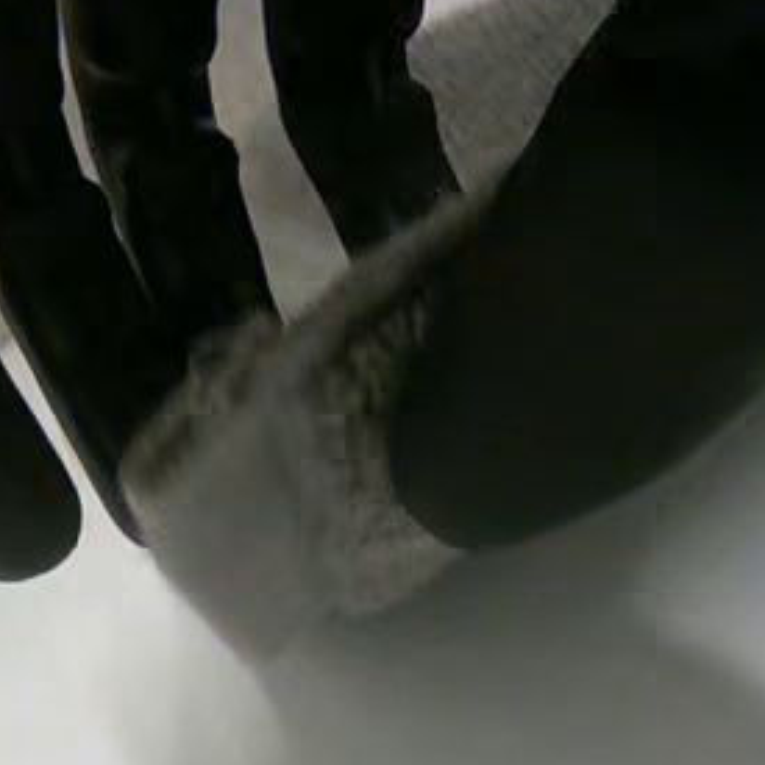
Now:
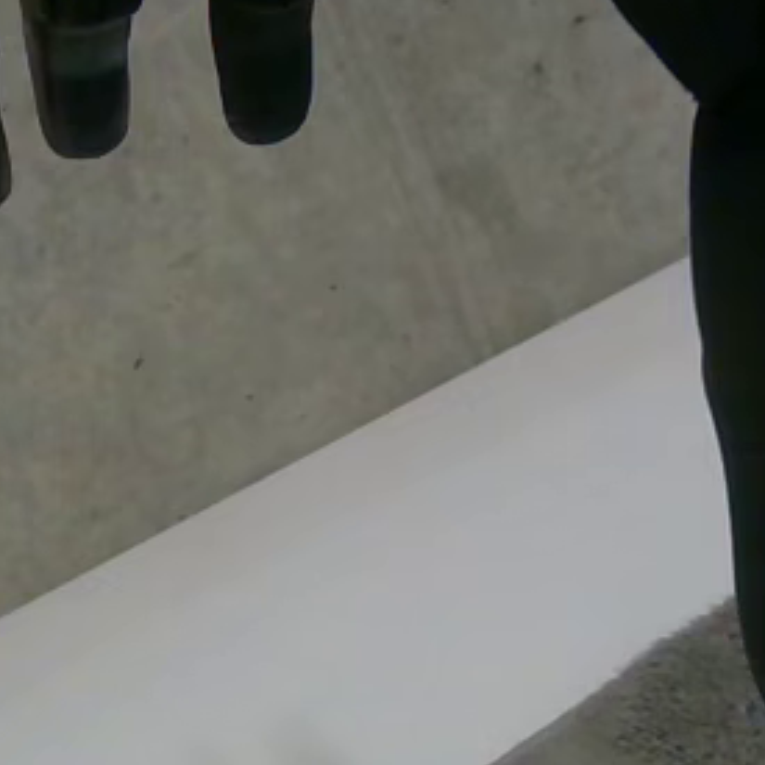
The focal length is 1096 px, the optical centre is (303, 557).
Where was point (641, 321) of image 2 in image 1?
out of view
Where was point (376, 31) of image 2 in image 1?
out of view
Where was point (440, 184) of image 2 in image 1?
out of view
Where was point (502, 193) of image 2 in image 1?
out of view
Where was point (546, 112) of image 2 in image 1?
out of view
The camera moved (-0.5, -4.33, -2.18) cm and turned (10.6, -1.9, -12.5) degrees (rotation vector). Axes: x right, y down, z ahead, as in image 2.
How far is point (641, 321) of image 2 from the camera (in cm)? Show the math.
Match in image 1: out of view, so can't triangulate
Estimated depth ≈ 65.6 cm
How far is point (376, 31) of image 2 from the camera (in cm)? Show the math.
Match in image 1: out of view, so can't triangulate
Estimated depth ≈ 65.9 cm
